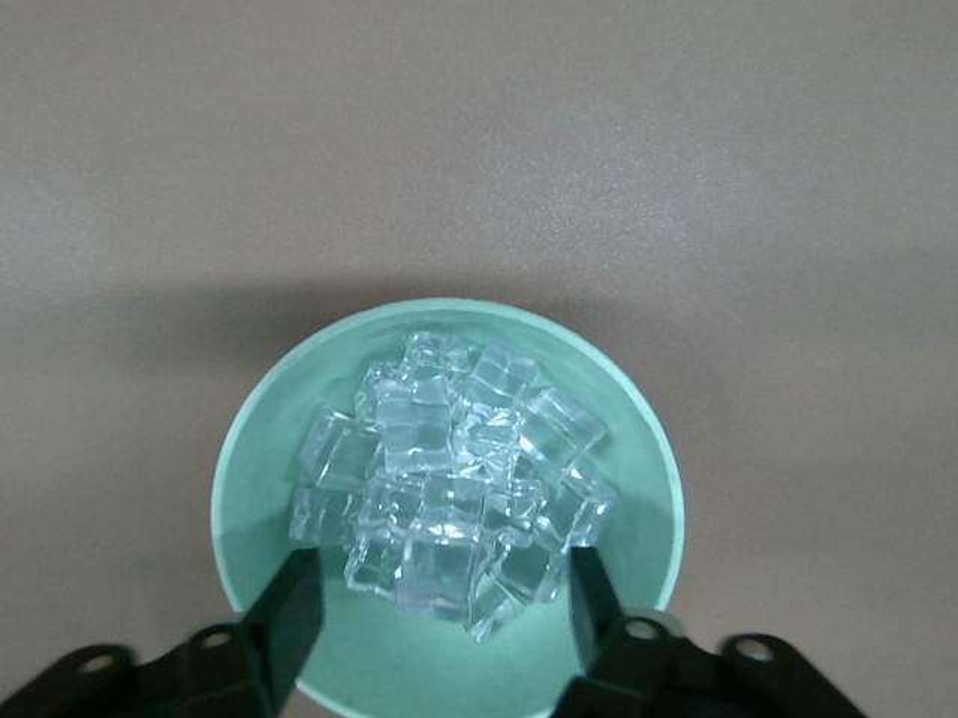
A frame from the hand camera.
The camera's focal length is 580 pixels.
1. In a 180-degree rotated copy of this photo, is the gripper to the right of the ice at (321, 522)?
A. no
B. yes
A. no
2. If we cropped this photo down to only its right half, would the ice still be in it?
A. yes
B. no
B. no
